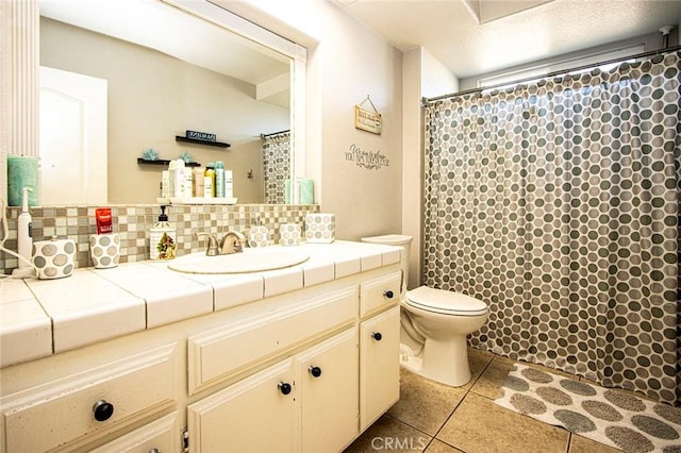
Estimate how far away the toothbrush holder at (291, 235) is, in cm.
155.6
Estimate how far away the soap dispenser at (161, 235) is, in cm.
117.0
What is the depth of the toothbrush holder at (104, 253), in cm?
102.4
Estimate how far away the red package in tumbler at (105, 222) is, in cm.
105.3
